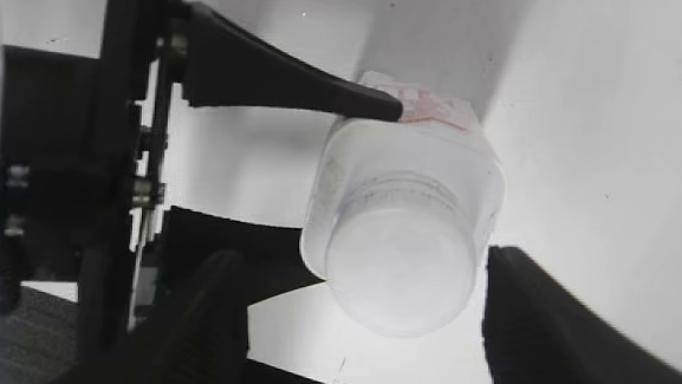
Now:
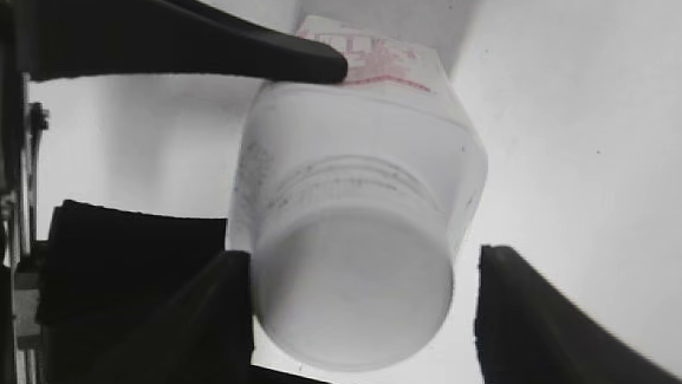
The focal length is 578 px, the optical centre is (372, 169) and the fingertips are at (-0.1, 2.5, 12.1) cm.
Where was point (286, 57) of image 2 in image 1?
[360, 100]
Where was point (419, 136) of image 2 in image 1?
[456, 161]
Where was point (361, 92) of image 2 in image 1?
[414, 127]
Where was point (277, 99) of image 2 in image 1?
[352, 129]
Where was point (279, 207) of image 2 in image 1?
[352, 205]
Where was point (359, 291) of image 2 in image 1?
[405, 270]
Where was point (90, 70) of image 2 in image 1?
[227, 102]
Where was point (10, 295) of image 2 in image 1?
[133, 273]
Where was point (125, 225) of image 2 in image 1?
[216, 226]
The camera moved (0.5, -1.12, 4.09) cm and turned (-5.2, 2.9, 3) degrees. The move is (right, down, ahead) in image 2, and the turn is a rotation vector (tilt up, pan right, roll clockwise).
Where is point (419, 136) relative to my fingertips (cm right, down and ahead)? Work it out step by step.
In image 1: (456, 161)
Lens distortion: small
Without the rotation = (456, 161) rotated by (5.2, -2.9, -3) degrees = (425, 105)
Disparity in y = 105 - 136 = -31 px
Pixels from centre = 105 - 169 = -64 px
Depth = (focal length * move down - pixels from centre * move ahead) / disparity = (578 * (-1.12) - (-64) * 4.09) / (-31) = (-647.36 - (-261.76)) / (-31) = -385.6 / (-31) = 12.4 cm
Right of the camera = (x - centre x) * depth / focal length = (419 - 372) * 12.4 / 578 = 1.0 cm
Down from the camera = (y - centre y) * depth / focal length = (136 - 169) * 12.4 / 578 = -0.7 cm
Offset = (right, down, depth) - fingertips = (1.0, -0.7, 12.4) - (-0.1, 2.5, 12.1) = (1.1, -3.2, 0.3) cm
If I closed now, would that point be between the fingertips? no
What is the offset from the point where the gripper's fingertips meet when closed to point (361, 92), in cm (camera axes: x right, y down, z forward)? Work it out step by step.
In image 1: (414, 127)
Lens distortion: small
Without the rotation = (414, 127) rotated by (5.2, -2.9, -3) degrees = (381, 73)
Disparity in x = 381 - 361 = 20 px
Pixels from centre = 381 - 372 = 9 px
Depth = (focal length * move right - pixels from centre * move ahead) / disparity = (578 * 0.5 - 9 * 4.09) / 20 = (289 - 36.81) / 20 = 252.19 / 20 = 12.6 cm
Right of the camera = (x - centre x) * depth / focal length = (361 - 372) * 12.6 / 578 = -0.2 cm
Down from the camera = (y - centre y) * depth / focal length = (92 - 169) * 12.6 / 578 = -1.7 cm
Offset = (right, down, depth) - fingertips = (-0.2, -1.7, 12.6) - (-0.1, 2.5, 12.1) = (-0.1, -4.2, 0.5) cm
If I closed now, would that point be between the fingertips? no
